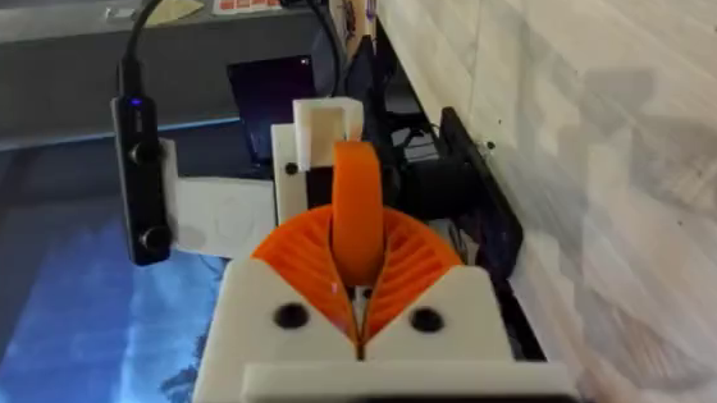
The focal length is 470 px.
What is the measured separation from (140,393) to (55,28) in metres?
2.35

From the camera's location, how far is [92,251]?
8.699 feet

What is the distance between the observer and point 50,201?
2.91 m

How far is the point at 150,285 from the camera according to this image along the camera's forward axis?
250.7 centimetres

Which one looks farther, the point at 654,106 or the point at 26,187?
the point at 26,187

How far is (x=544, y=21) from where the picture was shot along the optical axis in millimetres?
320

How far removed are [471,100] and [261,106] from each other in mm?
1679

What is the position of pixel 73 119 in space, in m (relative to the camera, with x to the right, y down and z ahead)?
(-1.957, -0.564, 3.156)

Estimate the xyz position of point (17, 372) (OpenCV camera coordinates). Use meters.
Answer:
(-1.627, 0.819, 2.206)

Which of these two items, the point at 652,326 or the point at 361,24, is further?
the point at 361,24

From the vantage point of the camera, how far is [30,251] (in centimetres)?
265.7

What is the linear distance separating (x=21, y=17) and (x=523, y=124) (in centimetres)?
379.3

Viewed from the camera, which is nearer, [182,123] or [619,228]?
[619,228]

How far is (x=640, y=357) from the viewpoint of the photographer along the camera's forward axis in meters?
0.28

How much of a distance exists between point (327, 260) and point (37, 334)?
276.2 centimetres

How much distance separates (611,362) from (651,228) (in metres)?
0.10

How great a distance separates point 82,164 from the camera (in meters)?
3.13

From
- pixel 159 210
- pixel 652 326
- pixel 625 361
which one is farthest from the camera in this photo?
pixel 159 210

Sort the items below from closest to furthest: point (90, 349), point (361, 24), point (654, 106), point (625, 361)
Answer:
point (654, 106) → point (625, 361) → point (361, 24) → point (90, 349)

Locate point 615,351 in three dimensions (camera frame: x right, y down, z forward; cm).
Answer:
(16.1, 9.4, 29.9)

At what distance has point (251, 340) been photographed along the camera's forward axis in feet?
0.43

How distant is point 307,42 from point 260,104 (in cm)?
122.4

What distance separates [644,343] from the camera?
0.27m
